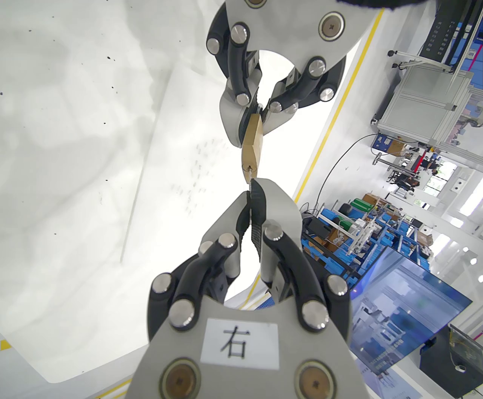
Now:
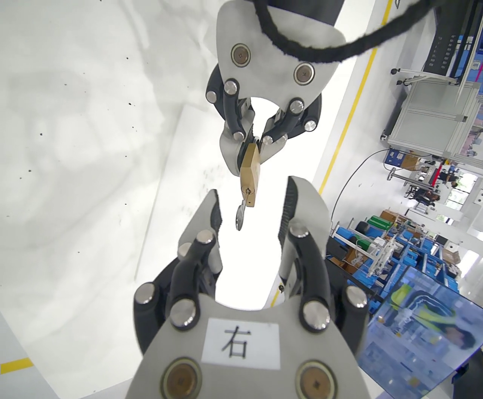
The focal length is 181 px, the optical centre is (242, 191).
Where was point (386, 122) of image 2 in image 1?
[377, 107]
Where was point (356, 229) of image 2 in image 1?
[339, 210]
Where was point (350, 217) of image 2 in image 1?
[335, 199]
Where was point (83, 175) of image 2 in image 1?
[55, 145]
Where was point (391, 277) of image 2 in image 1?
[368, 256]
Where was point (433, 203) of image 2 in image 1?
[413, 188]
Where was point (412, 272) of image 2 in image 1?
[388, 251]
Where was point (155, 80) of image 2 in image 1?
[141, 30]
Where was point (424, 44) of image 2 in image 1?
[422, 28]
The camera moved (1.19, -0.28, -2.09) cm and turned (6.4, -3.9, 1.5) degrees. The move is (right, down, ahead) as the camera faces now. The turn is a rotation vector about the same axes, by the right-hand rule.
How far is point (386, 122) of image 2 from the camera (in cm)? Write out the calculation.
In image 1: (377, 107)
Lens distortion: too large to triangulate
Depth by eye ≈ 240.6 cm
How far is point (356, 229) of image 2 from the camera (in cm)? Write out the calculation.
In image 1: (339, 210)
Lens distortion: small
With the camera's turn undone = (339, 210) rotated by (-6.4, 3.9, -1.5) degrees = (358, 229)
Shift in x = 358 − 356 = 2 px, too small to triangulate
Depth by eye ≈ 346.2 cm
